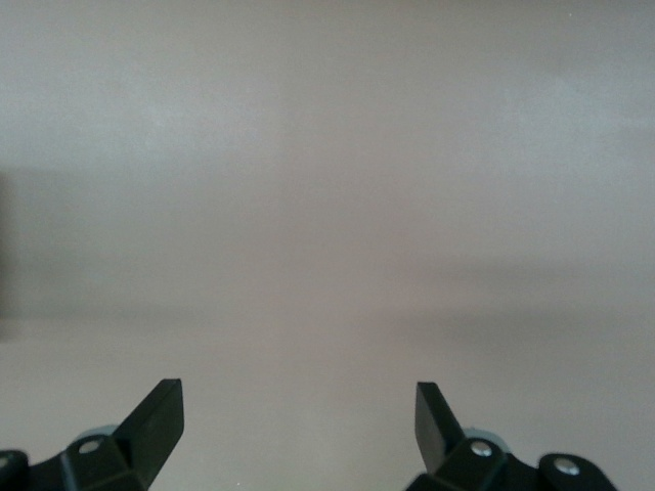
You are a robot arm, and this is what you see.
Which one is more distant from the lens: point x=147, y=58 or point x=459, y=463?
I think point x=147, y=58.
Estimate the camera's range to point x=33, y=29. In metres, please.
That's 0.511 m.
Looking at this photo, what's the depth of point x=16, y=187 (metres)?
Close to 0.544 m.
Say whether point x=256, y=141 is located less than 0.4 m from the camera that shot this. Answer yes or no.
No
